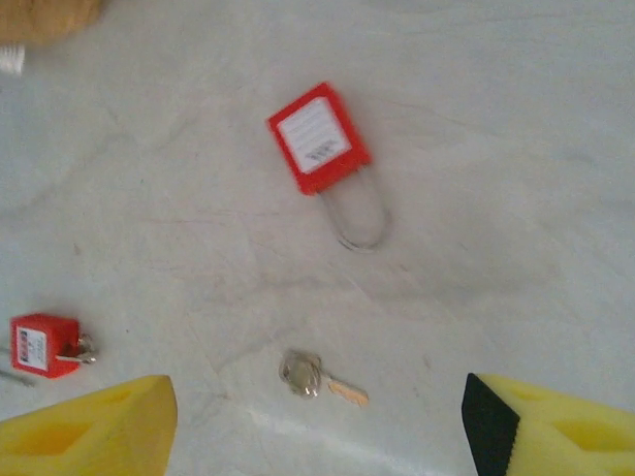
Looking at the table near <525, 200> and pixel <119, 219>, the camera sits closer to the table near <525, 200>.
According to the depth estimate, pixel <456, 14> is 196mm from the camera.
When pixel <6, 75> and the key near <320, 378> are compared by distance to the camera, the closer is the key near <320, 378>.
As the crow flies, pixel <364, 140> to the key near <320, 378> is 135mm.
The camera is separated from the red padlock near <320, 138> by 202mm.
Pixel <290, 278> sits 234mm from the camera.
